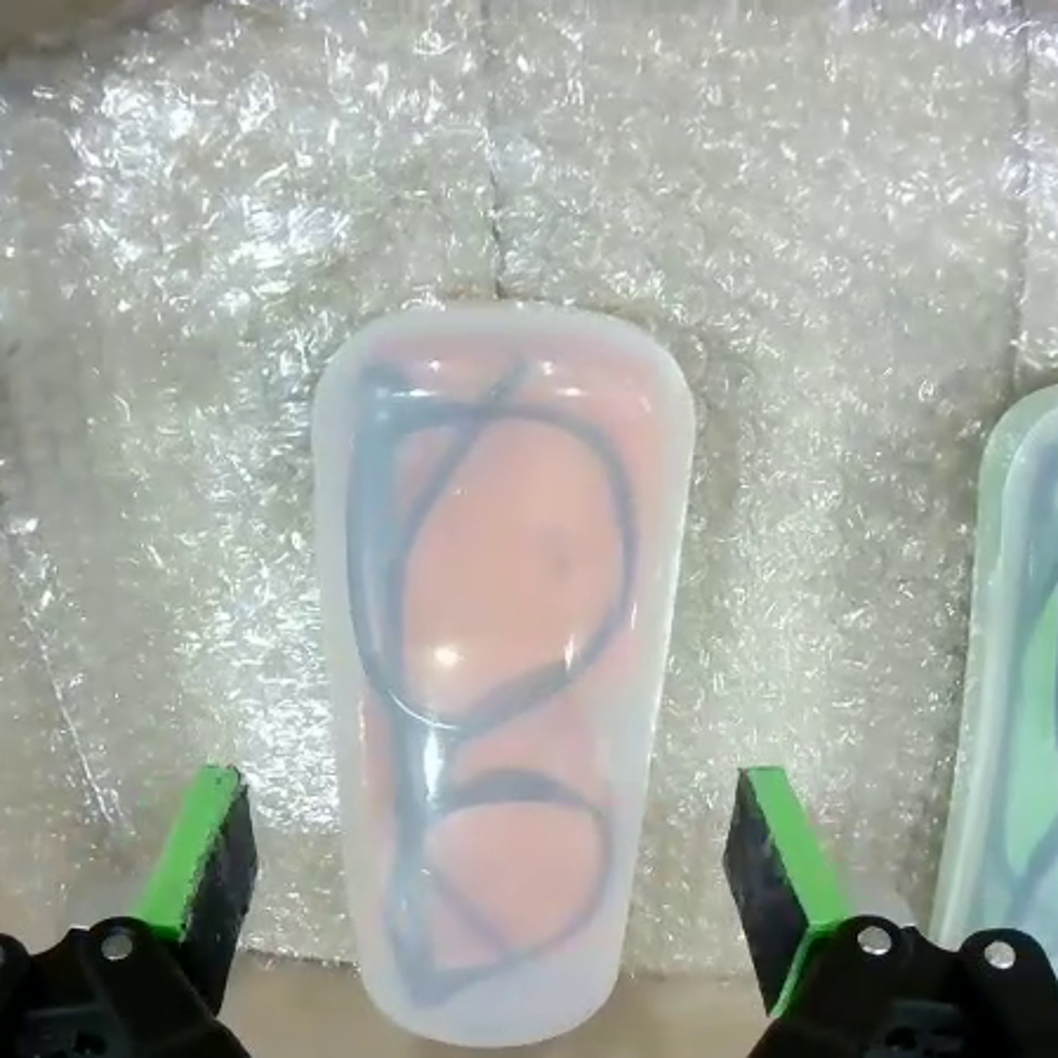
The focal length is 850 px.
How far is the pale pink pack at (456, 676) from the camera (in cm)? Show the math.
Real size ≈ 7.2 cm
Edges: (331, 676), (663, 676)
Size in the image = 663 - 331 = 332 px
Distance from the camera = focal length * real size / size in the image = 850 * 7.2 / 332 = 18.4 cm
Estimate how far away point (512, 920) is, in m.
0.198
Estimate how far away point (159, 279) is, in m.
0.154
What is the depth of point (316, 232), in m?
0.147
